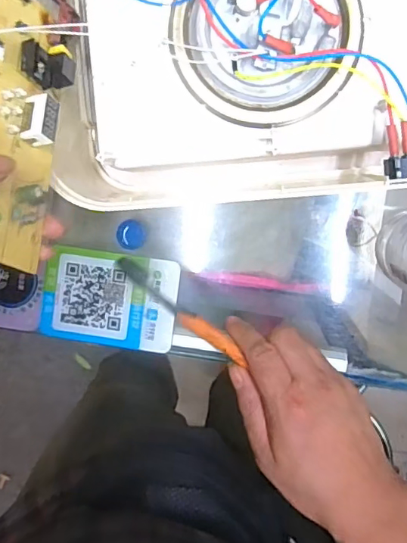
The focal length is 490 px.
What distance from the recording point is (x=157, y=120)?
14.65 inches

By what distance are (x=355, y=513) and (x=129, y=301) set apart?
245 millimetres

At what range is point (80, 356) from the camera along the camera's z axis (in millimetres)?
1561

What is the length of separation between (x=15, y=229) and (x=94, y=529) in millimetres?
236

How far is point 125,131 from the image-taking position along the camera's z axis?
37.3 cm

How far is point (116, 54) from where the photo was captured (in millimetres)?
356

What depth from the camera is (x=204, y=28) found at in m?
0.33

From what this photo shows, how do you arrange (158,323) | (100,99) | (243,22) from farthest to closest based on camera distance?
(158,323) > (100,99) > (243,22)

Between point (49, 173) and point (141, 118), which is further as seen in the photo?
point (141, 118)

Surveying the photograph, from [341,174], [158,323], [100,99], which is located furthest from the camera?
[158,323]

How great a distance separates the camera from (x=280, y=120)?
0.34 metres

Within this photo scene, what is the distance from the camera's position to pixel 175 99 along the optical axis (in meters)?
0.37

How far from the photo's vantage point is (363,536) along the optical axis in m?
0.36

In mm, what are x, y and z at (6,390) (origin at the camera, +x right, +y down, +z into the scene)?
(-629, 365, 1641)

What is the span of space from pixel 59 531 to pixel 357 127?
1.244ft

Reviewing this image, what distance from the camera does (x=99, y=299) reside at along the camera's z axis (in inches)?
18.67

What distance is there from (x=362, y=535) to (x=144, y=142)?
316 mm

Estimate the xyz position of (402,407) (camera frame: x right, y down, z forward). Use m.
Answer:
(0.580, 0.381, 1.502)

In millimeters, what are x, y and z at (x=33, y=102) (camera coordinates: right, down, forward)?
(-113, -112, 310)

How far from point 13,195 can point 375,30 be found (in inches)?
11.25

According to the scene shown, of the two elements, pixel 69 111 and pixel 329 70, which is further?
pixel 69 111

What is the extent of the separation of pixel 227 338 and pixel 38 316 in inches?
7.80
